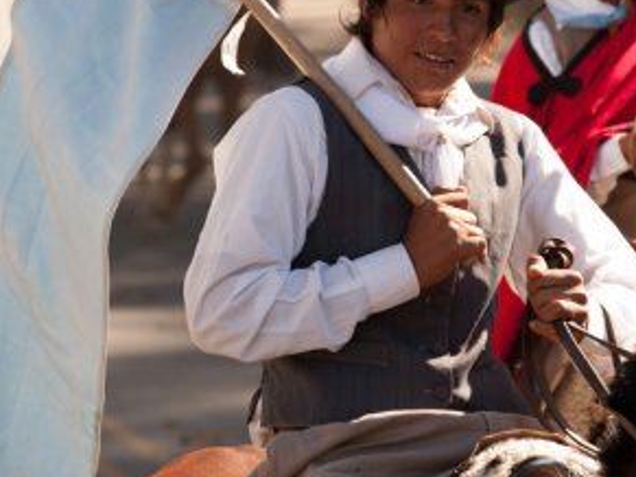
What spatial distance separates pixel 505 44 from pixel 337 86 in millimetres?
31417

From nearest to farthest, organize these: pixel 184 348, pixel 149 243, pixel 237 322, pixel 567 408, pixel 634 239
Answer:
pixel 237 322 → pixel 567 408 → pixel 634 239 → pixel 184 348 → pixel 149 243

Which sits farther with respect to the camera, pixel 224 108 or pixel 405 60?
pixel 224 108

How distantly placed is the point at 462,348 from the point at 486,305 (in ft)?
0.44

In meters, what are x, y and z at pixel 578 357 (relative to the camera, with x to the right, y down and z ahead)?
(0.50, 0.23, 9.54)

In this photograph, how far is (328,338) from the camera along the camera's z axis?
9210mm

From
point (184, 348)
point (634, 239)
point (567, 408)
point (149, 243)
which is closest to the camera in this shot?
point (567, 408)

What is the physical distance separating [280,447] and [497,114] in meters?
1.06

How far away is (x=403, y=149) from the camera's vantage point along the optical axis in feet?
31.9

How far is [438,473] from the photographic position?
31.0 ft

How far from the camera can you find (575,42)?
45.9ft

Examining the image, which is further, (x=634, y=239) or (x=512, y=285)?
(x=634, y=239)

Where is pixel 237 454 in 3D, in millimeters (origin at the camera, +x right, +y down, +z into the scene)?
(-177, 472, 10887)

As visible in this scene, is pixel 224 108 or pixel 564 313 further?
pixel 224 108

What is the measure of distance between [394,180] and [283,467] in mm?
606

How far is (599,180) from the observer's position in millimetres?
13556

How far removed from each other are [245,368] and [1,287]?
14.7 m

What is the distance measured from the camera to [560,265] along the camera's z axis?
9903 millimetres

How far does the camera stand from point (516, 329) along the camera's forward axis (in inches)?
479

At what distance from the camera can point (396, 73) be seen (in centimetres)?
979

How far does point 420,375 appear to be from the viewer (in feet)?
31.2

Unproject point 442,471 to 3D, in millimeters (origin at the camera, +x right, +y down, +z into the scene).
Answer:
(237, 443, 9442)

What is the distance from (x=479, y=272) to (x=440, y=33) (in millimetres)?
478
